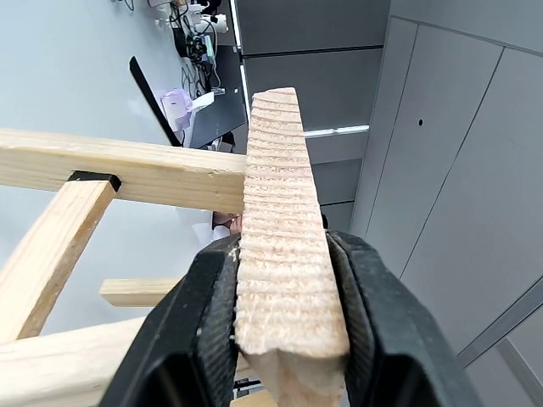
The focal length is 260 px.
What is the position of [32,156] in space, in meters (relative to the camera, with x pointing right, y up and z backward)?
(-0.119, 0.031, -0.122)

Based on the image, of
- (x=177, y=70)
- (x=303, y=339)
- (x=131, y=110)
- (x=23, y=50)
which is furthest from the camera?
(x=177, y=70)

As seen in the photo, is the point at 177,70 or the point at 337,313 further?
the point at 177,70

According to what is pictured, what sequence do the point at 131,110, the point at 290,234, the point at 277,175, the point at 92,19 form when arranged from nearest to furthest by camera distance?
the point at 290,234 → the point at 277,175 → the point at 92,19 → the point at 131,110

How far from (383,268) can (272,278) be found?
0.099 ft

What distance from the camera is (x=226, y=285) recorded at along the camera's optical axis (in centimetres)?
6.8

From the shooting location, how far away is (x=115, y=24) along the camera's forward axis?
50.6cm

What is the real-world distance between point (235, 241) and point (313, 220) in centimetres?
2.8

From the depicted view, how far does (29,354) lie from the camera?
0.261ft

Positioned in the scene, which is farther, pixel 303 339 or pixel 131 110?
pixel 131 110

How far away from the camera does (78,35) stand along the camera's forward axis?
377 mm

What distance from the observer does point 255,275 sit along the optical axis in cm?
7.5

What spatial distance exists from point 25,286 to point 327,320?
0.350 ft

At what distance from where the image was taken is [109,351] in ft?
0.261

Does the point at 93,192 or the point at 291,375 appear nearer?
the point at 291,375

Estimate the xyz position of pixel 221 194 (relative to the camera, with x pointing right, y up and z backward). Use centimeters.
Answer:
(-3.1, 1.3, -13.1)

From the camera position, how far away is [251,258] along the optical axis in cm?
7.8

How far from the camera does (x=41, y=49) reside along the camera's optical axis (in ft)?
0.984

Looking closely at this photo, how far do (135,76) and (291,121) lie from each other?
59.7 cm

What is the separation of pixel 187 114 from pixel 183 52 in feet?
1.472

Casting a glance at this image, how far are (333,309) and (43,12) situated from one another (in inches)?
18.79

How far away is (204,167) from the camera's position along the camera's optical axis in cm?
12.4

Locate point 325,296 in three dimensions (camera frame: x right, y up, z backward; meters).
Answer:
(0.012, -0.021, -0.071)
